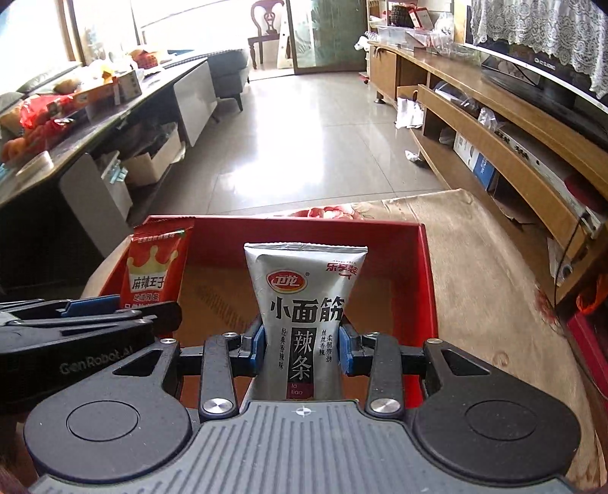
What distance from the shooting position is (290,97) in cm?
160.4

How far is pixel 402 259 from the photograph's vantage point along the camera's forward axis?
0.246m

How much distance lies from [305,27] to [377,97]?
4.119 ft

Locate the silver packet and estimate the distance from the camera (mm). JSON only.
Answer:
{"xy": [304, 323], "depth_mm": 124}

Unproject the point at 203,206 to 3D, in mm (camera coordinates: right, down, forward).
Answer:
(-325, -162, 864)

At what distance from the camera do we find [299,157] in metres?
1.021

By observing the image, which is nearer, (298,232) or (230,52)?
(298,232)

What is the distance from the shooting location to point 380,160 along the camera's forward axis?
0.962 metres

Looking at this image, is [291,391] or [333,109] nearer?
[291,391]

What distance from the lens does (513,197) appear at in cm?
56.0

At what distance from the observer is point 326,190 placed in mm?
863

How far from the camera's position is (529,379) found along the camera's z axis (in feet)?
0.585

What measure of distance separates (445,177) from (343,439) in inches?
29.23

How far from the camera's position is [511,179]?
39.9 centimetres

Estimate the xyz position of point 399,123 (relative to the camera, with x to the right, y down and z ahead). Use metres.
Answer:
(0.346, -0.486, 0.910)

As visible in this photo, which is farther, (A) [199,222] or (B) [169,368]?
(A) [199,222]

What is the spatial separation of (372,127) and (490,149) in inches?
32.71

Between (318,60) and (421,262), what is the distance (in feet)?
8.542
